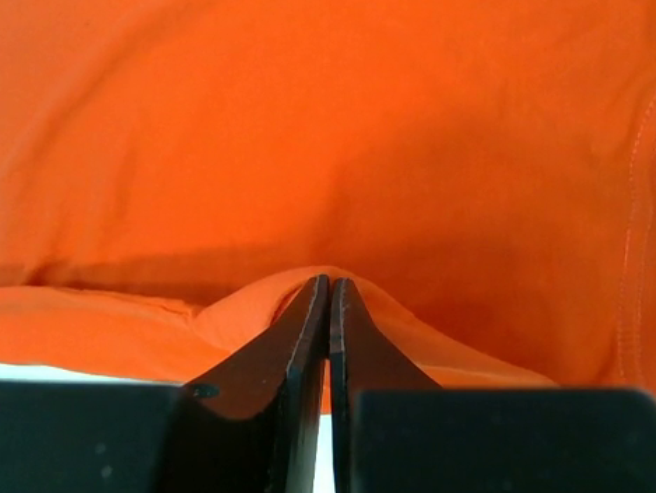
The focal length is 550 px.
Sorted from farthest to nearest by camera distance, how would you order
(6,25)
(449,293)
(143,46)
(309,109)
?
(6,25) → (143,46) → (309,109) → (449,293)

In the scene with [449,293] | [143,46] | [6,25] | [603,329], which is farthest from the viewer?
[6,25]

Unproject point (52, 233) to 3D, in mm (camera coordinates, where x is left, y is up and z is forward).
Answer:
(222, 11, 449)

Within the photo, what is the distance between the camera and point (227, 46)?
1.159ft

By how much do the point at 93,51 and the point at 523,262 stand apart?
33.8 cm

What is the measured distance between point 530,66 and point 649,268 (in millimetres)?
117

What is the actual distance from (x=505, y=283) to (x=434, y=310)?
44mm

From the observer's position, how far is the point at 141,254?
16.09 inches

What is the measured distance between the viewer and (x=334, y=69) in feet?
1.055

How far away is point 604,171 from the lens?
263mm

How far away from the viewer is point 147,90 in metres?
0.387

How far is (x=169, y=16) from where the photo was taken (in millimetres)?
370

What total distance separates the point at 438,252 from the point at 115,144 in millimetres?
252

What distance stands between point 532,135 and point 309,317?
0.692ft

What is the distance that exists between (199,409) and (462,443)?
1.8 centimetres

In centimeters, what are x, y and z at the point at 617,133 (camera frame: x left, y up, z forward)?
(-14.1, 5.5, 25.8)

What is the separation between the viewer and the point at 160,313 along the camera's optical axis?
0.372 m

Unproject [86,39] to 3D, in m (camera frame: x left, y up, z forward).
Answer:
(0.180, 0.153, 0.408)

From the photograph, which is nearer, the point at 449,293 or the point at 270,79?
the point at 449,293

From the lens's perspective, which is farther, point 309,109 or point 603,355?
point 309,109

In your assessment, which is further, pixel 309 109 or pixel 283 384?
pixel 309 109

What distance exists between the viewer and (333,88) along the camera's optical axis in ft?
1.062

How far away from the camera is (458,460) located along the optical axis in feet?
0.100
